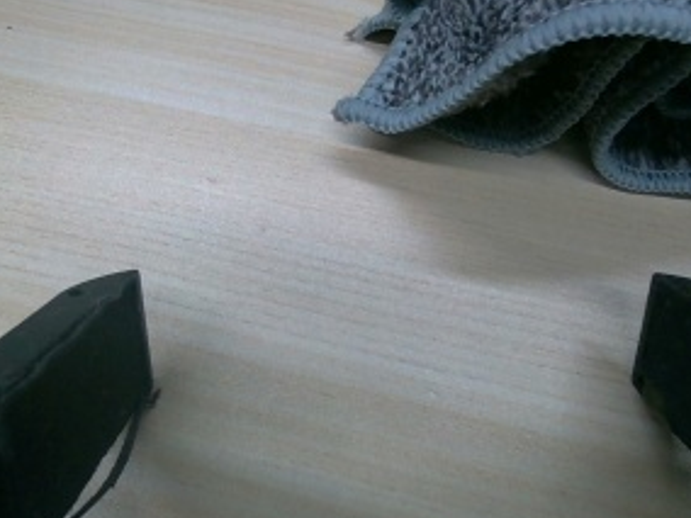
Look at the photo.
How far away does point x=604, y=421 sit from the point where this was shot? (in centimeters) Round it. Its depth is about 9 centimeters.
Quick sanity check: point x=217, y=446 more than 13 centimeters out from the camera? no
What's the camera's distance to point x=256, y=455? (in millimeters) It's about 91 millimeters away.
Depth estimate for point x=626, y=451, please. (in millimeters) The camera is 92 millimeters from point x=626, y=451.
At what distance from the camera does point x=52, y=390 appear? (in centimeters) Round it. Roughly 6 centimeters.
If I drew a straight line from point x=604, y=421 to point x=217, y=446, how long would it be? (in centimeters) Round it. Around 7 centimeters.
